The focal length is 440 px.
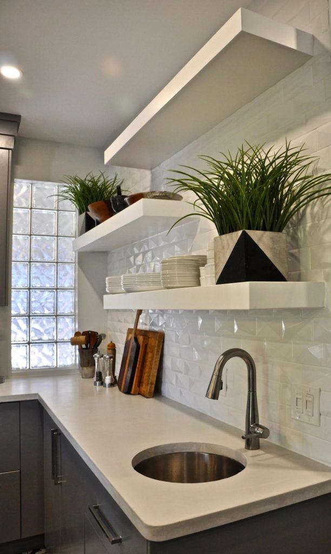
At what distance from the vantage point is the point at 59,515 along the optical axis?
209cm

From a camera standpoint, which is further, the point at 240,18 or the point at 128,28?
the point at 128,28

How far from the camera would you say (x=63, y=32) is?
199 cm

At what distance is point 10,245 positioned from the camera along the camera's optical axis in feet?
10.4

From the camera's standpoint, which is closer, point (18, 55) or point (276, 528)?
point (276, 528)

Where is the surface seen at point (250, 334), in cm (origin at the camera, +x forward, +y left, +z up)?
(171, -33, -22)

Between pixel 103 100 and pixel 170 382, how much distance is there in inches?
67.2

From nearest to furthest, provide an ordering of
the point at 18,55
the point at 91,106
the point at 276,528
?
the point at 276,528 → the point at 18,55 → the point at 91,106

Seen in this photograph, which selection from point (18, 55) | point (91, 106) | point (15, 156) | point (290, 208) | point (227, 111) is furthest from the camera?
point (15, 156)

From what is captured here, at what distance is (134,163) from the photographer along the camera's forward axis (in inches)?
97.3

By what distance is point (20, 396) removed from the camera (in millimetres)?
2502

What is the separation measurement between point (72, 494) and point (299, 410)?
104 centimetres

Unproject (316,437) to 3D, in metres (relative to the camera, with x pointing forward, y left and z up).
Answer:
(1.39, -0.48, -0.51)

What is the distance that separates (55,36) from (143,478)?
191 centimetres

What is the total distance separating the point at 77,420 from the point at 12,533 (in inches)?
40.8

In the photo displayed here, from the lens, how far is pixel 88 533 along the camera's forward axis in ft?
5.28

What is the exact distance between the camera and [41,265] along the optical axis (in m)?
3.30

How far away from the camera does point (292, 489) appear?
47.6 inches

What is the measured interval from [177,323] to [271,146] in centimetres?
107

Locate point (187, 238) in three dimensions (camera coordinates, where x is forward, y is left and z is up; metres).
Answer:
(2.22, -0.11, 0.20)

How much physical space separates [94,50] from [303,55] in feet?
3.78

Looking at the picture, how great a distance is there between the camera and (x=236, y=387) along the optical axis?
70.9 inches

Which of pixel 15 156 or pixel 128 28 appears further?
pixel 15 156
